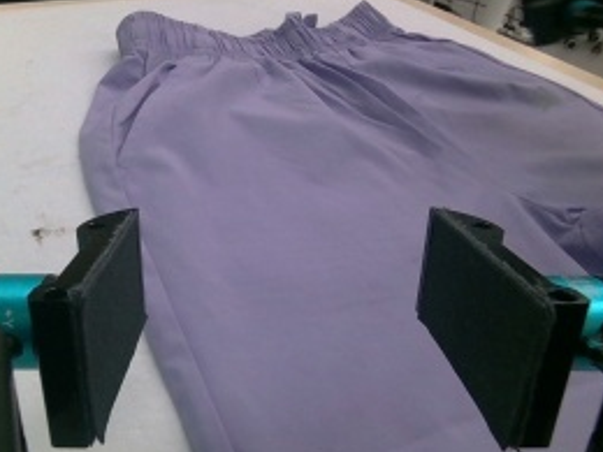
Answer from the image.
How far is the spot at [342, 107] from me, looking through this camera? 34.3 cm.
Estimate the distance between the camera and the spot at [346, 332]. 19.3 cm.
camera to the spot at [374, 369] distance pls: 18.3 cm.
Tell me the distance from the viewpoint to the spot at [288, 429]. 15.7 cm.
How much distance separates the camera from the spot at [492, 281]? 8.7 cm.
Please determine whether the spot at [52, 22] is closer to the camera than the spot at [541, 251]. Nope.
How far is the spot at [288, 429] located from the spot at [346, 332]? 4.8 cm.
